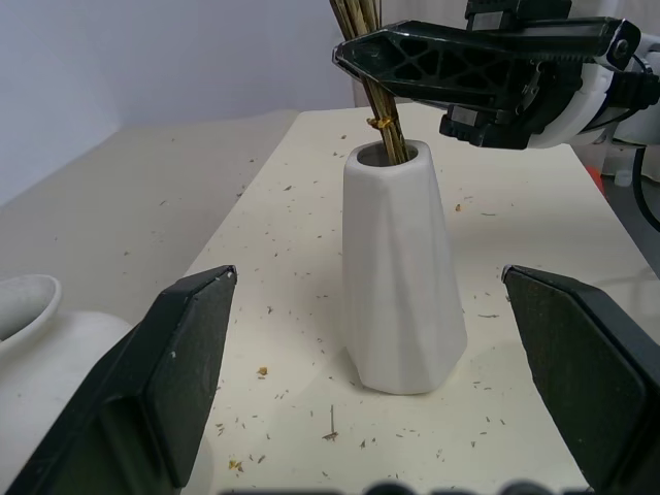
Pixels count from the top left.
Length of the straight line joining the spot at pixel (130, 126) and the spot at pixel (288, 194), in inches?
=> about 23.0 inches
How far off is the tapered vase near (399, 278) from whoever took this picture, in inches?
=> about 7.9 inches
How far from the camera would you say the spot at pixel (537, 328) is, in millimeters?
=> about 89 millimeters
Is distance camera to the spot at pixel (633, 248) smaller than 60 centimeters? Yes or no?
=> yes
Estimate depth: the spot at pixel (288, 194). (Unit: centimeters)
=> about 49.6 centimeters
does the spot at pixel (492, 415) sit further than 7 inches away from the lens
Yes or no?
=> yes
